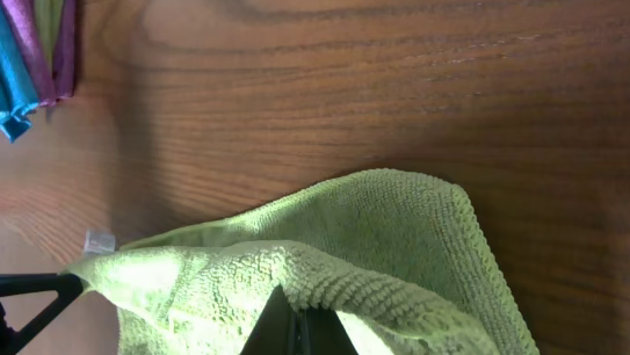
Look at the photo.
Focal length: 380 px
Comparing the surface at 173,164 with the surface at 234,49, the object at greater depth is the surface at 173,164.
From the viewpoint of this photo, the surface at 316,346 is 6.4 cm away.
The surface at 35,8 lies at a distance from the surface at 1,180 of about 44.0 cm.
